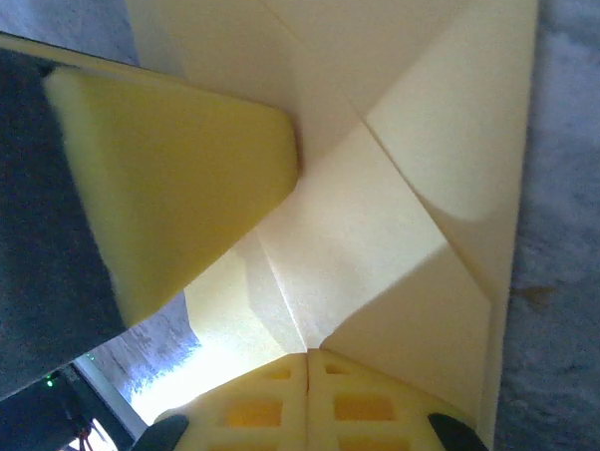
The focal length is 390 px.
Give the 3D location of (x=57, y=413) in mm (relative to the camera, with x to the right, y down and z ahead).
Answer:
(-192, 149, 308)

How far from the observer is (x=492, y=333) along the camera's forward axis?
2.39 inches

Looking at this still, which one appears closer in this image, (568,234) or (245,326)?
(568,234)

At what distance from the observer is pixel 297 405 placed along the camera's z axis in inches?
2.63

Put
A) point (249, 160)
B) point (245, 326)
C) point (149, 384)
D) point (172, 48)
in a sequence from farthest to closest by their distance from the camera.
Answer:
point (149, 384) → point (245, 326) → point (172, 48) → point (249, 160)

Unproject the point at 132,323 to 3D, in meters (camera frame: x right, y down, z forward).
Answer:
(-0.024, 0.014, 0.056)

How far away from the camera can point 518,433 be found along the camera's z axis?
0.063m

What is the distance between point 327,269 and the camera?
81mm

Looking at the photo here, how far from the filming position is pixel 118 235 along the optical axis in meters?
0.051

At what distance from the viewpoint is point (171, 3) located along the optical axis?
0.281 feet

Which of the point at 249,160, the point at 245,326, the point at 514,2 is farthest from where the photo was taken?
the point at 245,326

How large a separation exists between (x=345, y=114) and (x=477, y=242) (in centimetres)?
3.0

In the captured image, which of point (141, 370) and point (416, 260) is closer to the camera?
point (416, 260)

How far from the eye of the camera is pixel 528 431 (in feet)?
0.204

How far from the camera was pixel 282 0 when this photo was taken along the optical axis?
0.066m

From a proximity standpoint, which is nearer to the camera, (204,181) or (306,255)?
(204,181)

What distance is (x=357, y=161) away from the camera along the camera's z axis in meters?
0.067

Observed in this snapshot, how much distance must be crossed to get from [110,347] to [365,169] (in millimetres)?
212

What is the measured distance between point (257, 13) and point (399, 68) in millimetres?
31

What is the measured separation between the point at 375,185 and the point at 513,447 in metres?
0.050

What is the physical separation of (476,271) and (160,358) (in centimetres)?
14.9

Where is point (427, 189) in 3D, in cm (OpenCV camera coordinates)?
(2.0, -0.6, 6.0)

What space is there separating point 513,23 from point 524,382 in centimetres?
5.1
